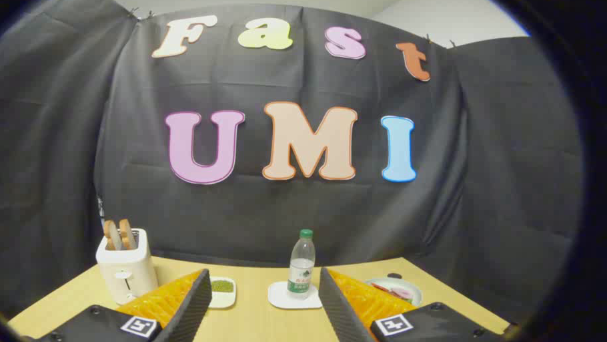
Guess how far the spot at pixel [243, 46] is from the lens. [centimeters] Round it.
70 centimetres
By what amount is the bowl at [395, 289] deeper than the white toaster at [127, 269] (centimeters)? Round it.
24 centimetres
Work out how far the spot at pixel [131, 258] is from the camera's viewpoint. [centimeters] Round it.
30 centimetres
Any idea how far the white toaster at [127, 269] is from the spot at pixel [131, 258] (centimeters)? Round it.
3 centimetres
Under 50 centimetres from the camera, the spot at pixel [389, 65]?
no
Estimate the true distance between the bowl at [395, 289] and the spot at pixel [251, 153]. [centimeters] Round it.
69 centimetres
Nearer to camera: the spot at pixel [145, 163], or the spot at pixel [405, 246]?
the spot at pixel [145, 163]
